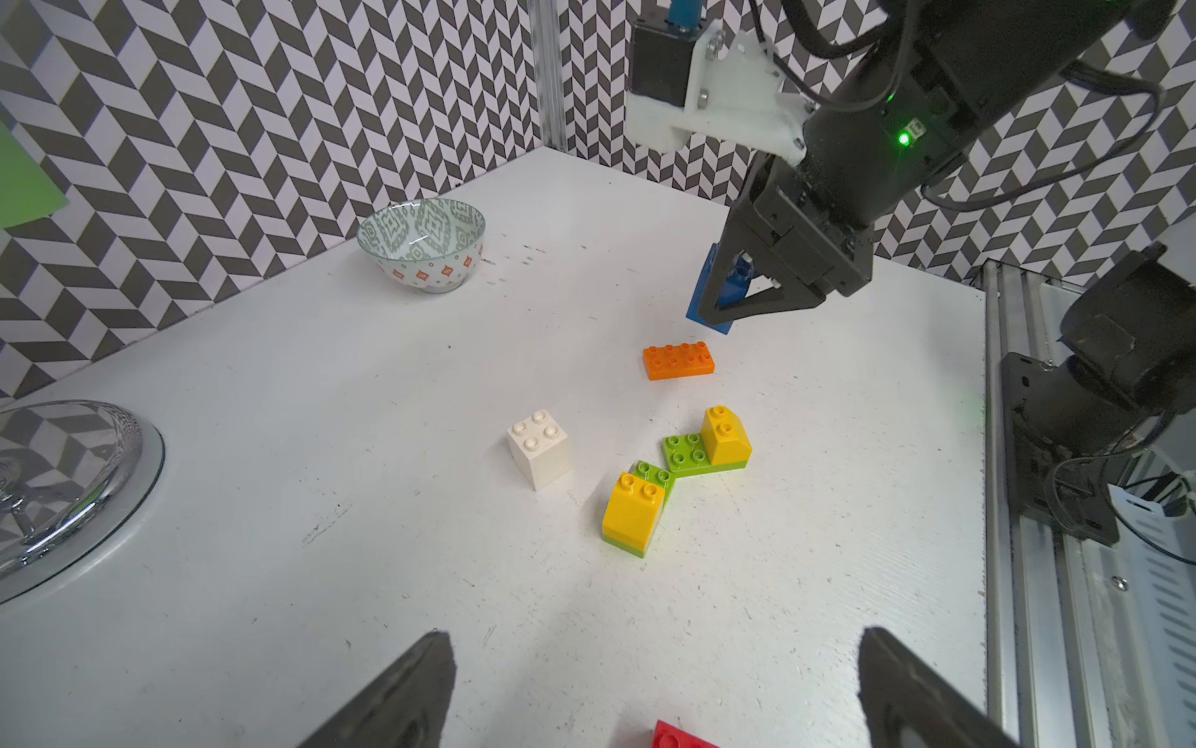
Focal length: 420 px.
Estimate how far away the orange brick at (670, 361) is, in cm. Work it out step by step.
Physical span ~ 6.4 cm
Opposite edges: (644, 364), (712, 357)
Span in pixels = sqrt((712 - 644)**2 + (364 - 357)**2) = 68 px
Distance from the camera = focal length * physical span / span in pixels = 420 * 6.4 / 68 = 39.5 cm
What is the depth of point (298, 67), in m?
0.40
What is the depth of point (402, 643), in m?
0.23
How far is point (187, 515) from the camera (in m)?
0.27
